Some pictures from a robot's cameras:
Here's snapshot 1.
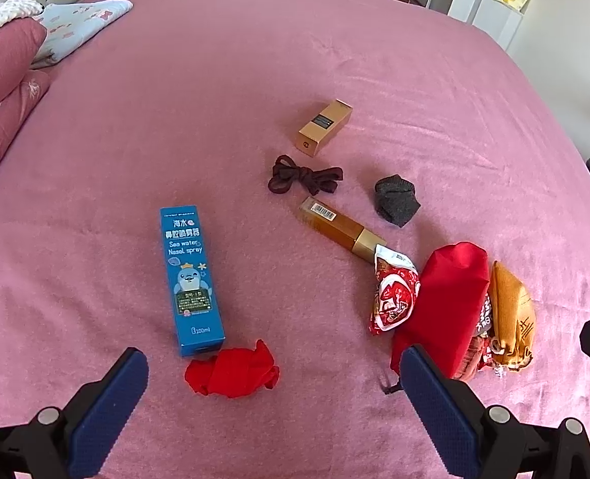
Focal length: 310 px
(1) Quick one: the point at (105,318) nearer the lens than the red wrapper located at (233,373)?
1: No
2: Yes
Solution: 1
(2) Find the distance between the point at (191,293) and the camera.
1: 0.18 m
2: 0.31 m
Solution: 2
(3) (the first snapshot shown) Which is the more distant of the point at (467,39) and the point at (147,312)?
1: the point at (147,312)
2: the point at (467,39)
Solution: 2
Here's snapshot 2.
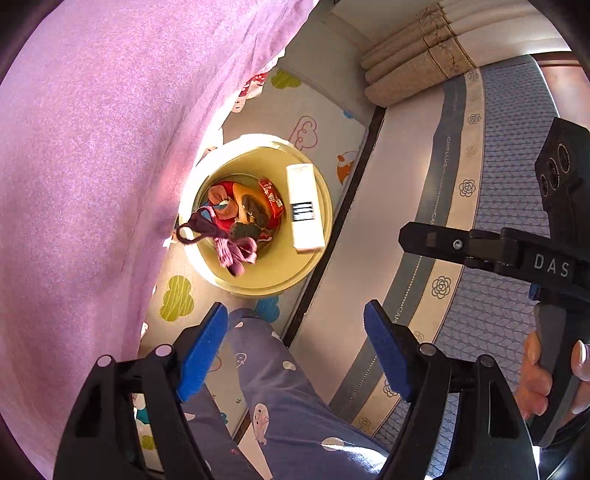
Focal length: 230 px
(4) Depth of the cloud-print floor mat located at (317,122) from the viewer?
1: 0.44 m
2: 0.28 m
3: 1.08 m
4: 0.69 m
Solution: 4
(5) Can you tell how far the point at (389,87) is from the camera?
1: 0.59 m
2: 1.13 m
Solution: 1
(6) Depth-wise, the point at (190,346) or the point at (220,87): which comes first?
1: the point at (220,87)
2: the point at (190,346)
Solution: 2
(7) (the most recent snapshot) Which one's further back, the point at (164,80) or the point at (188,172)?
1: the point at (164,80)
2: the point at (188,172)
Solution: 2
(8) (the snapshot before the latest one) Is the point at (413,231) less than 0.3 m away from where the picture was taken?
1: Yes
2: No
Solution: 2
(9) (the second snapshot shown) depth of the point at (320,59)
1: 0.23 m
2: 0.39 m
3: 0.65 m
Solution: 3
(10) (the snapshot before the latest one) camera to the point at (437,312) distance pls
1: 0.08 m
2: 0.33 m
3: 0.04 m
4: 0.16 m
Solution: 2
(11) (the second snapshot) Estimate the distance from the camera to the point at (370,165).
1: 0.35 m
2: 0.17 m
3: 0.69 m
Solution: 3
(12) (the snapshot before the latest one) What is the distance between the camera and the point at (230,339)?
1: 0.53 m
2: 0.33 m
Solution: 2
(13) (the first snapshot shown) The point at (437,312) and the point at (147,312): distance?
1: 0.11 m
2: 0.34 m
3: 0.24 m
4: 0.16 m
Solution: 2
